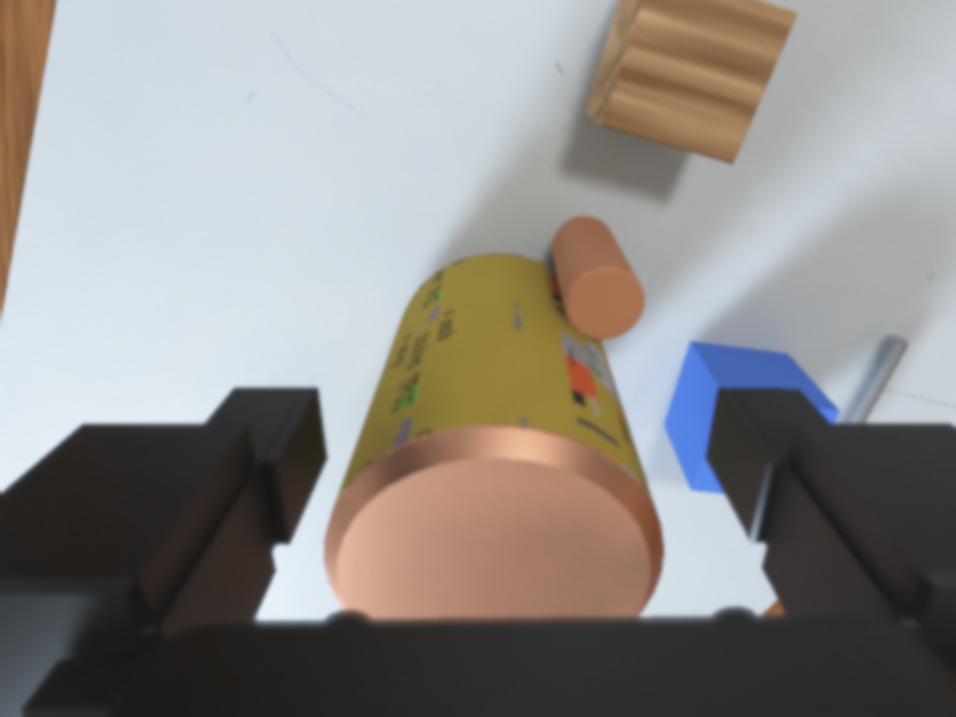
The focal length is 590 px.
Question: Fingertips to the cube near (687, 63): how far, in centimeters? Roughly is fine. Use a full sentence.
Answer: The straight-line distance between the gripper tips and the cube near (687, 63) is 10 centimetres.

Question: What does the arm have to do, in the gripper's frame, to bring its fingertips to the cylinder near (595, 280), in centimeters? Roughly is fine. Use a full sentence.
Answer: The TCP reaches the cylinder near (595, 280) after a tool-frame translation of 2 centimetres to the right, 1 centimetre up and 6 centimetres forward.

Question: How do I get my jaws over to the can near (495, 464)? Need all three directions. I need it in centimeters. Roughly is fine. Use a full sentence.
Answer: Expressed in the hand's own frame, the displacement to the can near (495, 464) is 0 centimetres to the left, 1 centimetre down and 0 centimetres forward.

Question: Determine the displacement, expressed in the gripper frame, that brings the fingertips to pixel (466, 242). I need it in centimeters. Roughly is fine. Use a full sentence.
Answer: Getting the fingertips onto pixel (466, 242) requires moving 1 centimetre to the left, 0 centimetres up and 11 centimetres forward.

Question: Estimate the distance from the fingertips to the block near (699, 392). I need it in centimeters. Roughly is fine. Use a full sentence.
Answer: The gap from the gripper tips to the block near (699, 392) is around 12 centimetres.

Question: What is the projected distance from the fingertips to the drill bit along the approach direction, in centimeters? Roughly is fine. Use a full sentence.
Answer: Measured along the approach axis, the fingertips are short of the drill bit by 10 centimetres.

